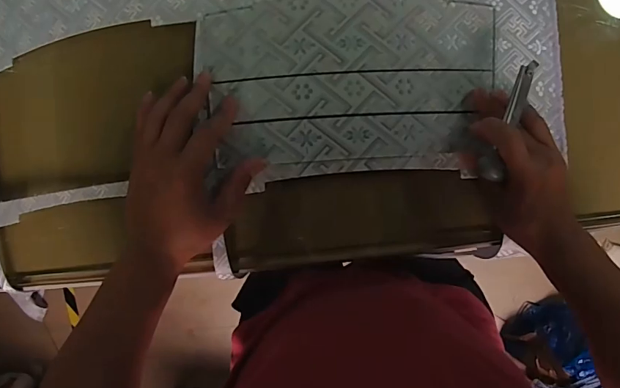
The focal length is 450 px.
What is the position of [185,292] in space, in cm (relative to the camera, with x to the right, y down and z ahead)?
(-42.0, 31.4, 142.8)

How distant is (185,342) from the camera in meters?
1.323

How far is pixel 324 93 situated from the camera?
15.53 inches

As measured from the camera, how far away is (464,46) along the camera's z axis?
385 mm

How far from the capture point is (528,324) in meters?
1.266

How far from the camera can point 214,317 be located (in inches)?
56.41

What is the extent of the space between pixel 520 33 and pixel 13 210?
1.793 feet

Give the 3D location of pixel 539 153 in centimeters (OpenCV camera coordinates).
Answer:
(18.7, -3.6, 33.5)

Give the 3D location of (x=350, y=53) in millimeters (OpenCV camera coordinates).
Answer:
(33, -126, 389)

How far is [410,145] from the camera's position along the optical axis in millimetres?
395

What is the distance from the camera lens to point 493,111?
0.383 metres

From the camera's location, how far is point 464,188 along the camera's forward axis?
403 mm

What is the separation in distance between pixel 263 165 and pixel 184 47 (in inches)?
5.39

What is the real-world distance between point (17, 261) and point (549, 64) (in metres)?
0.606

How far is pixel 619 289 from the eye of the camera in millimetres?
303
